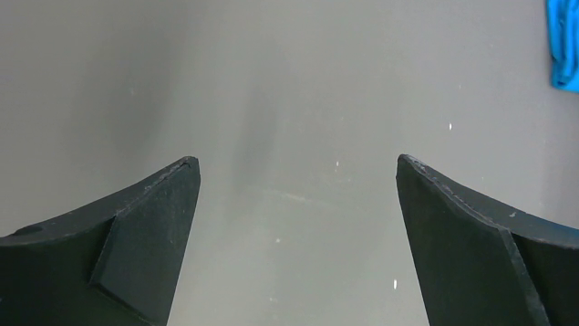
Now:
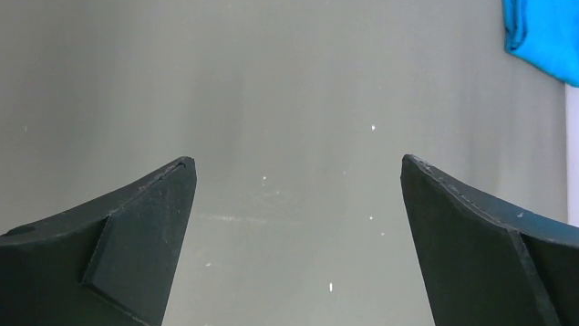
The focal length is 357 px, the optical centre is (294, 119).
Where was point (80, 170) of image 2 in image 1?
[171, 135]
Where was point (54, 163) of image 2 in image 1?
[150, 126]
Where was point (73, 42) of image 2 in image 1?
[174, 19]
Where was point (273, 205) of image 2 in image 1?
[343, 191]
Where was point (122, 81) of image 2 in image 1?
[213, 58]
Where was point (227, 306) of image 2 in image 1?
[292, 284]
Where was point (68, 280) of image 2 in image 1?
on the gripper
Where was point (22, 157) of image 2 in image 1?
[125, 118]
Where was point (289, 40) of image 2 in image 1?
[369, 30]
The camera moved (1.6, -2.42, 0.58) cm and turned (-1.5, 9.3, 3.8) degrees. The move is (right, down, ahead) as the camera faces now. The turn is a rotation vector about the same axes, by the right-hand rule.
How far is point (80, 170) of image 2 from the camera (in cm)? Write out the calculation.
In image 1: (171, 135)
Lens distortion: small
Without the rotation = (171, 135) rotated by (1.5, -9.3, -3.8) degrees = (103, 137)
Parallax in y = 137 − 170 = -33 px
Pixels from centre = 137 − 119 = 18 px
Depth = (focal length × move down − pixels from centre × move ahead) ÷ parallax = (357 × (-2.42) − 18 × 0.58) ÷ (-33) = (-863.94 − 10.44) ÷ (-33) = -874.38 ÷ (-33) = 26.5 cm
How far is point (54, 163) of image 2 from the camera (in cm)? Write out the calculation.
In image 1: (150, 126)
Lens distortion: small
Without the rotation = (150, 126) rotated by (1.5, -9.3, -3.8) degrees = (78, 129)
Parallax in y = 129 − 163 = -34 px
Pixels from centre = 129 − 119 = 10 px
Depth = (focal length × move down − pixels from centre × move ahead) ÷ parallax = (357 × (-2.42) − 10 × 0.58) ÷ (-34) = (-863.94 − 5.8) ÷ (-34) = -869.74 ÷ (-34) = 25.6 cm
